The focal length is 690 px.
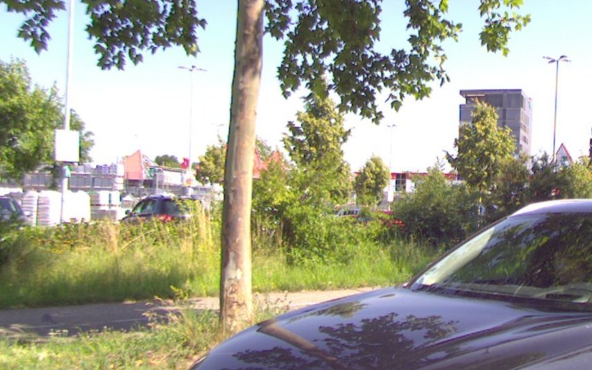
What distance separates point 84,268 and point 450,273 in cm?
993

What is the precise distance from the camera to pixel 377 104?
9163 mm

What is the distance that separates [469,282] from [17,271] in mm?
10499

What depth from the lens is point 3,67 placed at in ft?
106

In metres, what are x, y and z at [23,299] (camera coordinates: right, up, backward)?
(-4.00, -1.69, -11.37)

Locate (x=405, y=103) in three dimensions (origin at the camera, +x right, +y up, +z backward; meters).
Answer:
(1.48, 1.05, -9.15)

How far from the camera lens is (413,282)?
156 inches

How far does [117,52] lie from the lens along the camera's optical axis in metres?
9.60

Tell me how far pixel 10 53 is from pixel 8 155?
4246 mm

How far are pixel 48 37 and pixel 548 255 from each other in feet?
20.2

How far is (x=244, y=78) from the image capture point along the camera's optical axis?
6.22 m

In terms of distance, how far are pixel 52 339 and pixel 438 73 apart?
16.3 ft

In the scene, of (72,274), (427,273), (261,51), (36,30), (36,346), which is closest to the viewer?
(427,273)

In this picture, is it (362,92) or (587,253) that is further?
(362,92)

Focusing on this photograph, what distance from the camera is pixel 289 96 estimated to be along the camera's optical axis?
10552 mm

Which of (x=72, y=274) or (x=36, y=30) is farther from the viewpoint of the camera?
(x=72, y=274)

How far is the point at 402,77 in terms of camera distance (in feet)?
28.2

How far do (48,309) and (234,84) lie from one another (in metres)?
6.23

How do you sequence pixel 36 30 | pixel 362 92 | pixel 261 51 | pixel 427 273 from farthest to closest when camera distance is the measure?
pixel 362 92 → pixel 36 30 → pixel 261 51 → pixel 427 273

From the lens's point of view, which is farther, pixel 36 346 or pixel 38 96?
pixel 38 96

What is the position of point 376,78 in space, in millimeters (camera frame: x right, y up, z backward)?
(1044, 1301, -8781)

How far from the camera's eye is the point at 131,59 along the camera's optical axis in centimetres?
981

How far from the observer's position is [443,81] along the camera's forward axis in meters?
7.92
